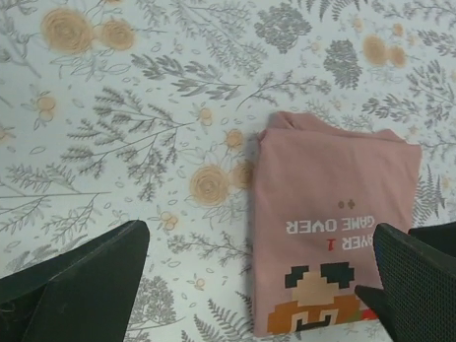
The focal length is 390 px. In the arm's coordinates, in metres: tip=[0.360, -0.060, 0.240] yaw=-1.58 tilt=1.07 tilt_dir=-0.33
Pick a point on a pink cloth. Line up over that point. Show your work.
Pink cloth: pixel (329, 181)
Spot straight below the gripper: (133, 226)
Error right in the picture ≈ 0.195 m
Error up in the picture ≈ 0.049 m
Picture right, in the arm's axes = (cos(yaw), sin(yaw)) = (cos(-1.58), sin(-1.58)) = (-0.009, -1.000)
Picture up, in the arm's axes = (-sin(yaw), cos(yaw)) = (1.000, -0.009)
Move = error right * picture right + error up * picture up = 0.195 * (-0.009, -1.000) + 0.049 * (1.000, -0.009) = (0.047, -0.195) m
Target = tip + move = (0.360, -0.060) + (0.047, -0.195) = (0.407, -0.255) m
Length of the move = sqrt(0.047^2 + (-0.195)^2) = 0.201 m
Already lined up (within 0.02 m)? 0.201 >= 0.02, so no
